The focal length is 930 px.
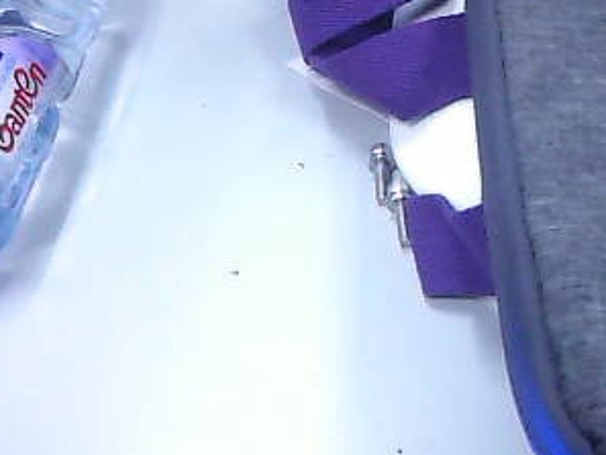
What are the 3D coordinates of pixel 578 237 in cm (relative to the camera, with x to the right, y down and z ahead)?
(6.5, 0.3, 21.7)

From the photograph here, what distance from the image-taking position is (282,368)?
0.924ft

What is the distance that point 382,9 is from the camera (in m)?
0.353

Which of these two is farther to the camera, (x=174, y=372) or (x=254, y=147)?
(x=254, y=147)

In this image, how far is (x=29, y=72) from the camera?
340mm

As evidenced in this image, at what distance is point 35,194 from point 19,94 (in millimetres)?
40

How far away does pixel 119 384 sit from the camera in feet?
0.939

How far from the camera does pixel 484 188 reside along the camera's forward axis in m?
0.244

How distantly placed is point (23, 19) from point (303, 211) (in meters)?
0.126

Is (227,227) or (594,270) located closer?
(594,270)

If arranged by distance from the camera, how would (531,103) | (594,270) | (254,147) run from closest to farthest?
(594,270), (531,103), (254,147)

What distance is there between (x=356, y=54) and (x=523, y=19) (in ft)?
0.222

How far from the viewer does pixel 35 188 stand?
35.7 centimetres

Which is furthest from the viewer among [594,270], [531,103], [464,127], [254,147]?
[254,147]

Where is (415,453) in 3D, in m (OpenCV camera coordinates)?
(0.030, 0.060, 0.255)

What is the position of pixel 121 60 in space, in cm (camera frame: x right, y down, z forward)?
(-7.8, -7.3, 41.6)

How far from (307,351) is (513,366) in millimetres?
99

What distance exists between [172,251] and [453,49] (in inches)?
4.63

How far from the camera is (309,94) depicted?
383 mm

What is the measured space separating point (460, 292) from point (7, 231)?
5.88 inches

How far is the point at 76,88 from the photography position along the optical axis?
40.3 centimetres

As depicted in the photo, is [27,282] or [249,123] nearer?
[27,282]

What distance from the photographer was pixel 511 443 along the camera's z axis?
0.252m
